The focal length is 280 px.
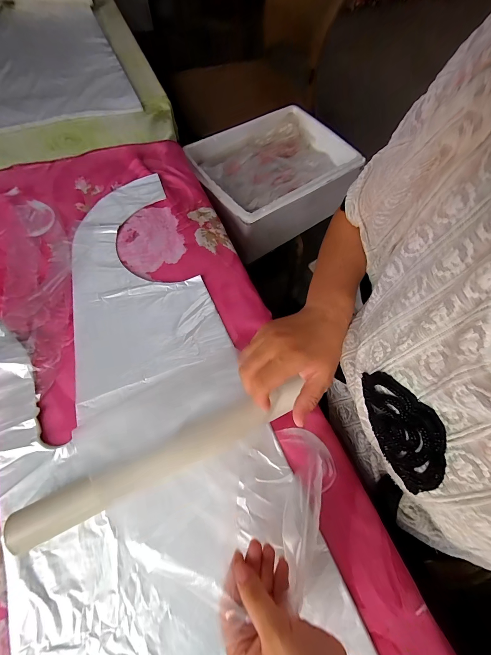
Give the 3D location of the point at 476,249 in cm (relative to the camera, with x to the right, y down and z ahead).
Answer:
(15.4, -5.2, 18.3)

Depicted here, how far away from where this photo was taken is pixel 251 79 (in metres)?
1.045

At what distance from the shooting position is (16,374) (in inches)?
13.79

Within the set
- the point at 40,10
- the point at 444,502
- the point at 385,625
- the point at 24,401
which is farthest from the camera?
the point at 40,10

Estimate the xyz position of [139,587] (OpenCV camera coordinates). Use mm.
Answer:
(-106, 259, 275)

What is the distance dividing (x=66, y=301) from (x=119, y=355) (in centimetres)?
12.3

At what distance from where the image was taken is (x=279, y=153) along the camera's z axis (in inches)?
28.68

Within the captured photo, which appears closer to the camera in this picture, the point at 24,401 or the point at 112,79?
the point at 24,401

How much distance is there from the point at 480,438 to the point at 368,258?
218 mm

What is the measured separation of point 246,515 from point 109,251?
0.419 meters

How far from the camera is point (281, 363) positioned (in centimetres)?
24.1

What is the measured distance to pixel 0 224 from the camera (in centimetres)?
45.0

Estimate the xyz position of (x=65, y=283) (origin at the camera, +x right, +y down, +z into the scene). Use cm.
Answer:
(-27.0, -6.7, 41.3)

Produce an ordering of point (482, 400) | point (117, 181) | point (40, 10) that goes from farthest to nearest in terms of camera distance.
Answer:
point (40, 10) → point (117, 181) → point (482, 400)

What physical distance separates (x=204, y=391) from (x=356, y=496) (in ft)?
0.713

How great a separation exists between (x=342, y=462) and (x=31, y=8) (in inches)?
50.77

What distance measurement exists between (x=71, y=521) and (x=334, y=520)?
278 millimetres

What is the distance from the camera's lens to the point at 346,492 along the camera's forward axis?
12.73 inches

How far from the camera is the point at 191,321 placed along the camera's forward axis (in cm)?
40.3

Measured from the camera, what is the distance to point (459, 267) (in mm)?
195

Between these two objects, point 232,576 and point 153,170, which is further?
point 153,170

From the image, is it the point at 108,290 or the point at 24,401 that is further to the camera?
the point at 108,290

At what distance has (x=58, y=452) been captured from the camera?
31.9 cm
